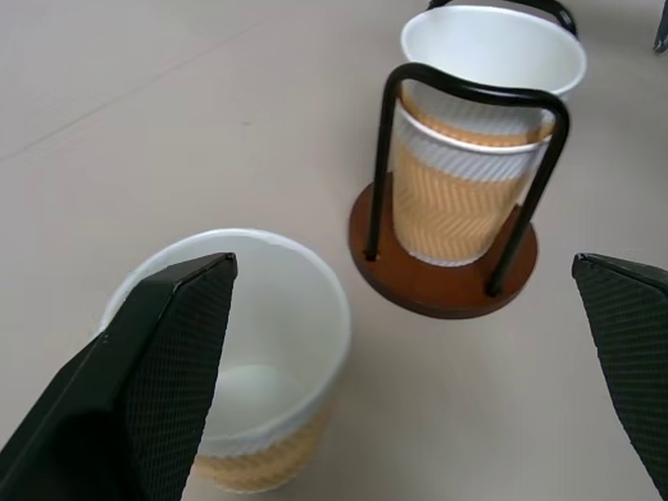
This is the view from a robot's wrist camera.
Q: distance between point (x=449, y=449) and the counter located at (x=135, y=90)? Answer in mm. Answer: about 313 mm
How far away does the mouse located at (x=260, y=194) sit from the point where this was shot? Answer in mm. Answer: I don't see a mouse.
